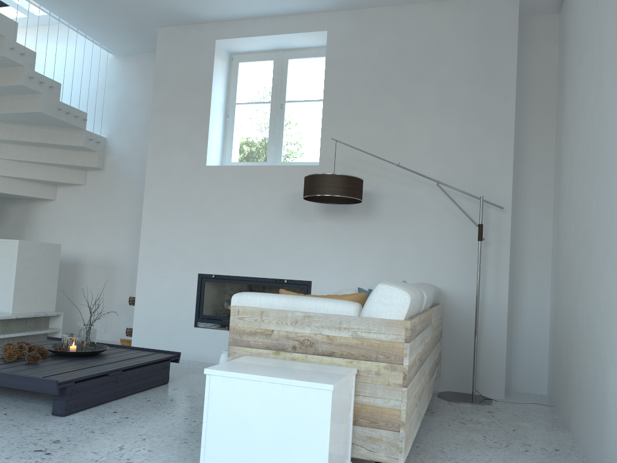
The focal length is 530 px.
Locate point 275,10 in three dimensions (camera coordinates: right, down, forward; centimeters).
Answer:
(-30, -207, 485)

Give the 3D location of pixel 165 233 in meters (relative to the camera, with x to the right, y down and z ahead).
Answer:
(-1.38, -0.04, 5.14)

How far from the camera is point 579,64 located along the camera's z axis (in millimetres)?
3476

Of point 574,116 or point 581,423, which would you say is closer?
point 581,423

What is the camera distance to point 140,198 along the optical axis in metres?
5.88

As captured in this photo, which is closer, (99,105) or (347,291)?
(347,291)

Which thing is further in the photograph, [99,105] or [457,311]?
[99,105]

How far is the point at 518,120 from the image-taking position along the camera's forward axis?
15.2 ft

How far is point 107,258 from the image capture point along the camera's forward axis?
5.95 metres

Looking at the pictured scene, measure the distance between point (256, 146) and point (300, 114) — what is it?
54cm

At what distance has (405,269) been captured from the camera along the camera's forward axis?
4.42m

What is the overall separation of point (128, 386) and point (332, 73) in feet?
10.1

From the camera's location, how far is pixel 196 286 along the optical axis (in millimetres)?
4992

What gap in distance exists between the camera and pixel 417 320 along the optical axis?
2432mm

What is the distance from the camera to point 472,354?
4.21m

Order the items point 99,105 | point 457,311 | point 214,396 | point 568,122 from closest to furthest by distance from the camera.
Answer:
point 214,396 < point 568,122 < point 457,311 < point 99,105

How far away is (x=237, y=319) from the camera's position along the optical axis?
2.39 metres

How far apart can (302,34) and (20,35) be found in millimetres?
3951

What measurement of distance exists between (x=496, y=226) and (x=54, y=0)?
4422 mm

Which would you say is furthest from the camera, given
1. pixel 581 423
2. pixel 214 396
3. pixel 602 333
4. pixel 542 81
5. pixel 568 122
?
pixel 542 81

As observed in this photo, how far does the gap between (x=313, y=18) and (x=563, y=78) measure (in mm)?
2193

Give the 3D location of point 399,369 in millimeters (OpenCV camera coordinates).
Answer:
(366, 528, 2156)

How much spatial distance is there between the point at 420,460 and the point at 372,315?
2.88ft
